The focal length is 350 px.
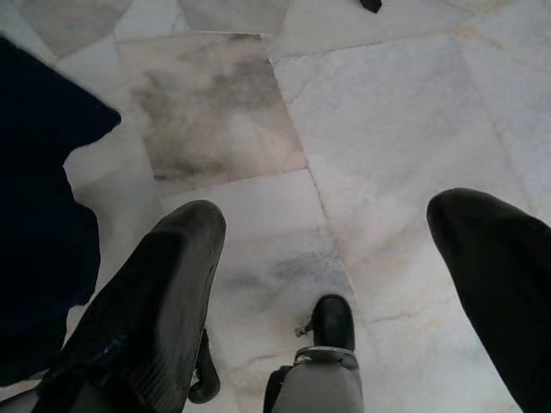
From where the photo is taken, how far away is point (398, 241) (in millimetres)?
600

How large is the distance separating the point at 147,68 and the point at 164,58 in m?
0.042

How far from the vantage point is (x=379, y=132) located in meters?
0.623

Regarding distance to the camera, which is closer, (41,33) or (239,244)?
(239,244)

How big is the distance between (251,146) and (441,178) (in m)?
0.343

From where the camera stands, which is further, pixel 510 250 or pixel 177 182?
pixel 177 182

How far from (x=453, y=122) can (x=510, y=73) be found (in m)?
0.127

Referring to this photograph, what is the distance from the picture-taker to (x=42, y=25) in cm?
78.1

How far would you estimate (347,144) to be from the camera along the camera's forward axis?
629mm

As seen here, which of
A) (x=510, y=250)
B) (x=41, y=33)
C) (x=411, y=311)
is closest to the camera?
(x=510, y=250)

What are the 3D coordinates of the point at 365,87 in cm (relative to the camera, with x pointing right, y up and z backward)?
(16.0, 21.2, -63.4)

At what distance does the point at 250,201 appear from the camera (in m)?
0.645

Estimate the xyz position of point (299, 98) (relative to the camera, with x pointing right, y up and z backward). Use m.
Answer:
(0.039, 0.196, -0.650)

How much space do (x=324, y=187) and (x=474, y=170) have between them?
25.8 cm

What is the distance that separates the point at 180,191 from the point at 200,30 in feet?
1.072

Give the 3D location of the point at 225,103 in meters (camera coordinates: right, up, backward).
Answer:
(-0.102, 0.193, -0.670)

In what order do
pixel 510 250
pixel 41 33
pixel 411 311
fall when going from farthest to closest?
1. pixel 41 33
2. pixel 411 311
3. pixel 510 250

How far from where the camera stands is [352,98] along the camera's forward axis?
0.636 m

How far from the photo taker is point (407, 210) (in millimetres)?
603

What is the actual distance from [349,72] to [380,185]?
0.717 ft

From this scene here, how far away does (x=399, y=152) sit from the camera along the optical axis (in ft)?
2.018

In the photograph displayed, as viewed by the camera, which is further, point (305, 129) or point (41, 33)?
point (41, 33)

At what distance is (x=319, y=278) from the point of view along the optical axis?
0.614 meters
